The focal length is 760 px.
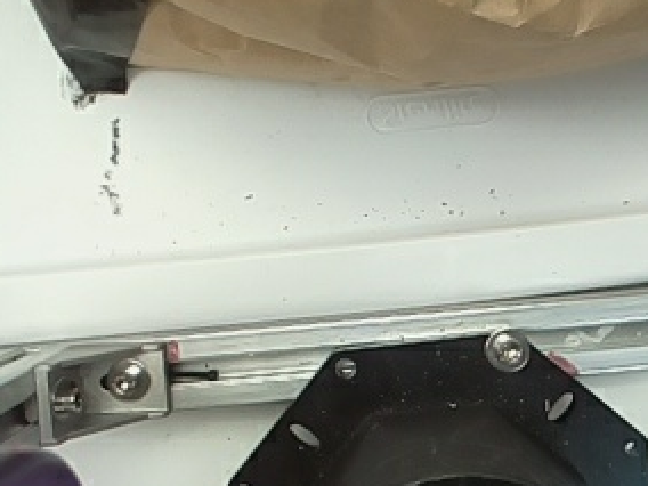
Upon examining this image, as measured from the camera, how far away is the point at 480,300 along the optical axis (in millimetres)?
281

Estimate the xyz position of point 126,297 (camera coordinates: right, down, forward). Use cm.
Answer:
(-7.6, 2.1, 29.4)

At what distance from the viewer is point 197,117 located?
292 millimetres

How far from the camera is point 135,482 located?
294 millimetres

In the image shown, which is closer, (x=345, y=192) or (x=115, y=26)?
(x=115, y=26)

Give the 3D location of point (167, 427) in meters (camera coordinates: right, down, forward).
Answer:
(-0.061, 0.071, 0.293)

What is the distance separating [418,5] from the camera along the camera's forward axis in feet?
0.52

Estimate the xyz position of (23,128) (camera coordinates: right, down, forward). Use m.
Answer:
(-0.119, -0.045, 0.299)

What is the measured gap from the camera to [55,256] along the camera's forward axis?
0.30 m

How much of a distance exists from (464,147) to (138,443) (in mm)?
170

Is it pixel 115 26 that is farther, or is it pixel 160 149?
pixel 160 149

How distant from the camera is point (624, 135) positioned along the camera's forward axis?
277 mm

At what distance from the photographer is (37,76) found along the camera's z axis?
0.981 feet

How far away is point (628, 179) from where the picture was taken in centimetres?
27.6

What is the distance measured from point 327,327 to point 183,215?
70 millimetres

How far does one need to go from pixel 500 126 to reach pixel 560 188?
32 mm

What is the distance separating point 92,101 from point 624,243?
0.21 metres

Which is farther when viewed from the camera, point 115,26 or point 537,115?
point 537,115

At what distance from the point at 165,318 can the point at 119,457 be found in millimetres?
58

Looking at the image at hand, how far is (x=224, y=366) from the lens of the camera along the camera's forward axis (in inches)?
11.44

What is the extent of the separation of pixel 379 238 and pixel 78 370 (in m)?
0.12
